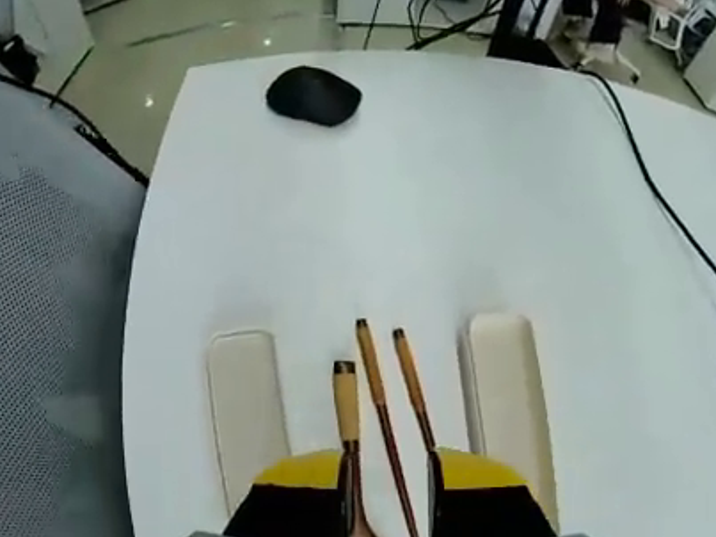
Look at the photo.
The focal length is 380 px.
pixel <151, 54> depth	1689 mm.
measured depth of pixel <324, 283>	286 mm.
which nearer pixel <345, 489> or pixel <342, 13>	Pixel <345, 489>.
measured depth of pixel <79, 320>	261 mm.
pixel <96, 473> observed depth	228 mm.
